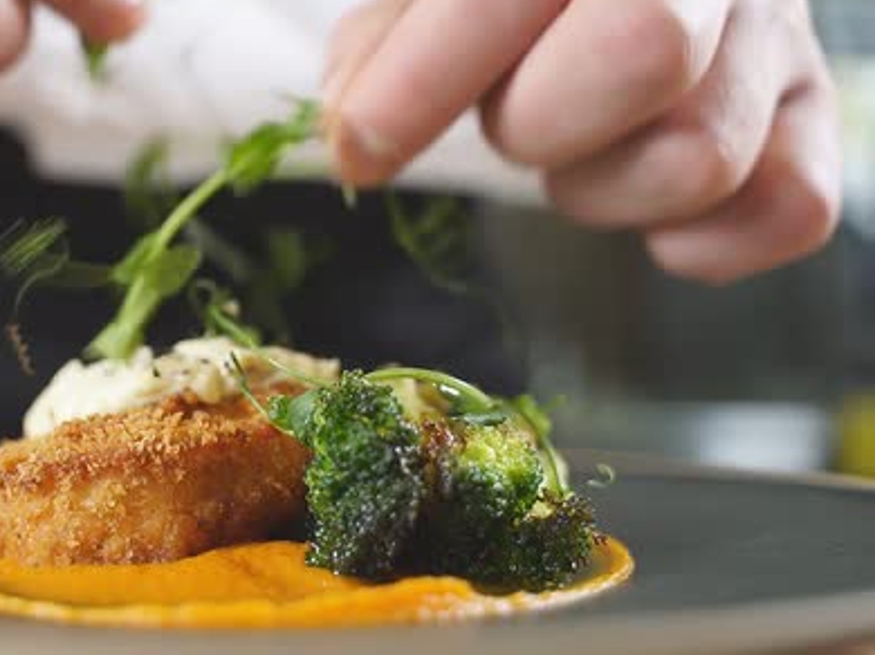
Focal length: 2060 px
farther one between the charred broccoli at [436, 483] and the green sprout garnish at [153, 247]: The green sprout garnish
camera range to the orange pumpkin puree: 391 mm
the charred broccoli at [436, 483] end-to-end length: 67 mm
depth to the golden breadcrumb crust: 420 mm
